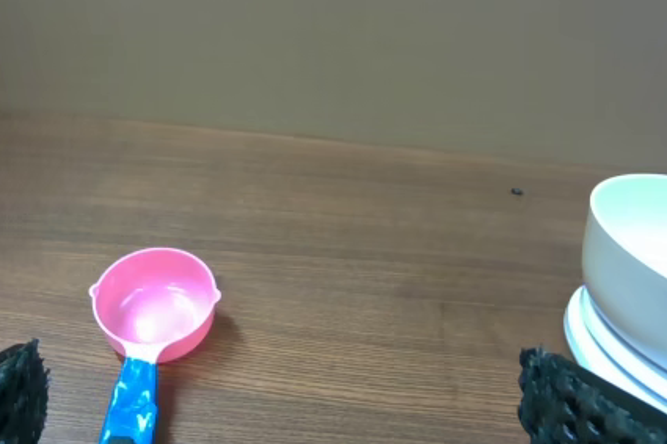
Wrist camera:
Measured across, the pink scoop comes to 3 inches.
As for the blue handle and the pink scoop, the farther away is the pink scoop.
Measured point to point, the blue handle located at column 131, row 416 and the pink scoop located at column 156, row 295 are 3 inches apart.
